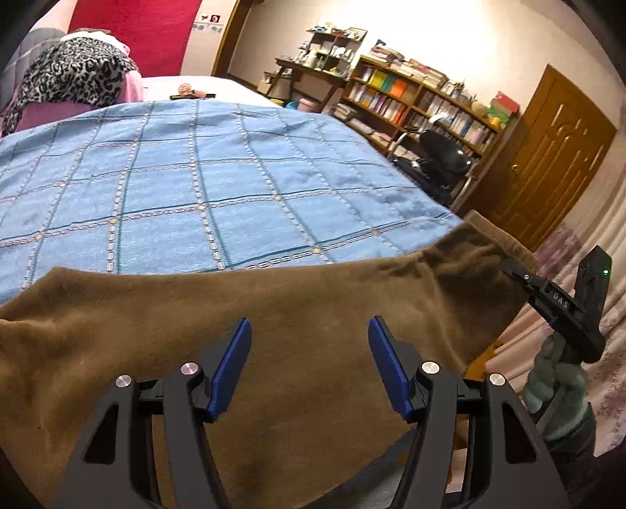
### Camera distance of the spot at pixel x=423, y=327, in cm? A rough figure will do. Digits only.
23

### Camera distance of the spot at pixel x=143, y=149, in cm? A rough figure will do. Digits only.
36

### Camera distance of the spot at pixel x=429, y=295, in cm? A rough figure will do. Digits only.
27

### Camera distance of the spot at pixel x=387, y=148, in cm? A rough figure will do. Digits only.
201

